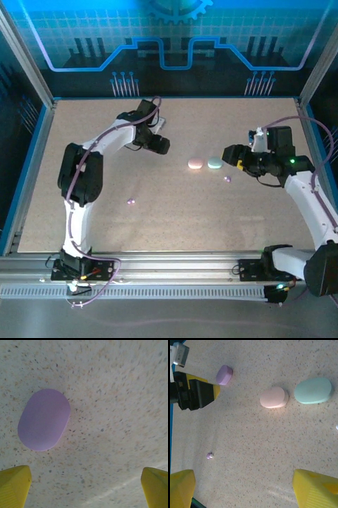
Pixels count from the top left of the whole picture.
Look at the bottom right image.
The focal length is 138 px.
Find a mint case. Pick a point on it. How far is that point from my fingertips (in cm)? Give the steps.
Where the fingertips would meet: at (243, 476), depth ≈ 9.3 cm
Mint case: at (313, 390), depth ≈ 22.4 cm
Ahead = object depth − fingertip depth = 22.4 − 9.3 = 13.1 cm
Right of the fingertips ≈ 11.7 cm
Down from the fingertips ≈ -9.2 cm
Straight-line distance = √(ahead² + right² + down²) = √(13.1² + 11.7² + (-9.2)²) = 19.8 cm
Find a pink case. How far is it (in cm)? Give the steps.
Position in the image: (274, 397)
Edge pixels: (260, 397), (288, 397)
Span in pixels = 288 − 260 = 28 px
Real span ≈ 6.0 cm
Depth = focal length × real span / span in pixels = 138 × 6.0 / 28 = 29.6 cm
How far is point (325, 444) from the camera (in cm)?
23.1
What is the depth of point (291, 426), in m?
0.274
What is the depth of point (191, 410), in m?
0.299
